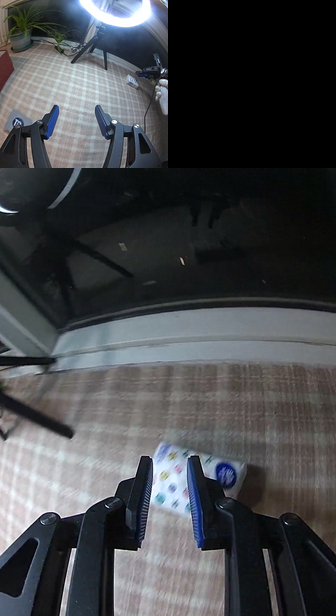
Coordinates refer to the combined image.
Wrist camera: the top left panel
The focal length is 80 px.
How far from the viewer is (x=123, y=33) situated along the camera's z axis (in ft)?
1.156

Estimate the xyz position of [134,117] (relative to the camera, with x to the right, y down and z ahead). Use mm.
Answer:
(213, 136, 261)

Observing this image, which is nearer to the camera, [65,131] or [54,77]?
[65,131]

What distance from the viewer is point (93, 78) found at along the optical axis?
1.053 ft

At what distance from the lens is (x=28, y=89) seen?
0.699 feet

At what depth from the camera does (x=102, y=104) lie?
259 mm

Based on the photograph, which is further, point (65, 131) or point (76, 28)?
point (76, 28)

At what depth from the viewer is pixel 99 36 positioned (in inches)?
10.43

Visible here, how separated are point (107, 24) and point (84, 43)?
0.743 feet

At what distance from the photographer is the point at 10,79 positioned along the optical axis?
205mm

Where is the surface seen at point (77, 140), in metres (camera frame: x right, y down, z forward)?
(-0.013, 0.147, 0.171)

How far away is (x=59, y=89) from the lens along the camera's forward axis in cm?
24.8

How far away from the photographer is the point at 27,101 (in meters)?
0.189

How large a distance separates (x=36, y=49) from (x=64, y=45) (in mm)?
166

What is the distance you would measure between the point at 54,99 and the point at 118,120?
0.225 meters

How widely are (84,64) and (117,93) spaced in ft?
0.638
